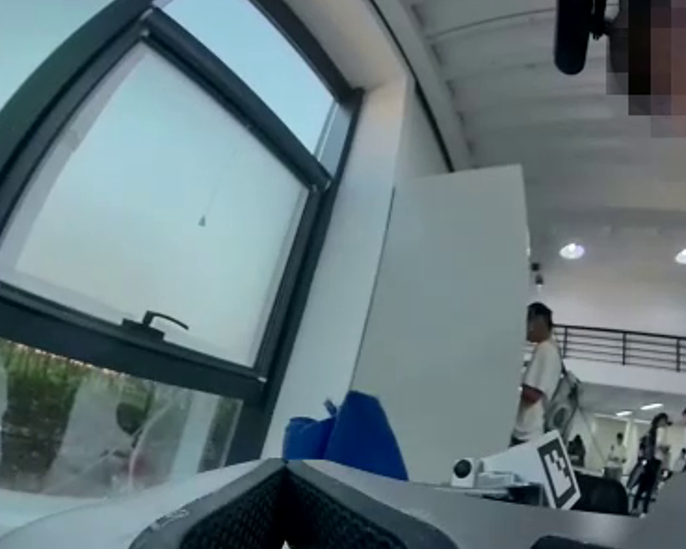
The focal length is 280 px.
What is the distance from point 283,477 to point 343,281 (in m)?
0.870

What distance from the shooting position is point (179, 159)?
0.709 m

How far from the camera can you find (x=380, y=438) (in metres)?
0.173

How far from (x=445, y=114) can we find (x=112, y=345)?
1.947m

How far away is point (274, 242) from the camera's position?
3.322ft

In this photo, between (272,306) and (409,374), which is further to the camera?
(272,306)

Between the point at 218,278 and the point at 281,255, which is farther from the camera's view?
the point at 281,255

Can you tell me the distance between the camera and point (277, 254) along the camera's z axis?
1.028 m

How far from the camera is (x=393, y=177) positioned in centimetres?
105.5

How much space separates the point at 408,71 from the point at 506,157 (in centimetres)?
103.8

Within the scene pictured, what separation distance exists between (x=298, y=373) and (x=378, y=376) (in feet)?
0.892

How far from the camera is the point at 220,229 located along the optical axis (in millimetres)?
822

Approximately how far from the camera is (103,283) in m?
0.519

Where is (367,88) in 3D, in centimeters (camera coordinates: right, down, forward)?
(16.2, -100.1, 144.8)

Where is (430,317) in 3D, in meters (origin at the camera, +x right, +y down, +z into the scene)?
(0.235, 0.109, 0.754)

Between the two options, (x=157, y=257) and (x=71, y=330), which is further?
(x=157, y=257)

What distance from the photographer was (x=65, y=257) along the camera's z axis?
0.449m

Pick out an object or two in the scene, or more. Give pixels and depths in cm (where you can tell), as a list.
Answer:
- cloth (356,430): 16.5 cm
- glass (142,220)
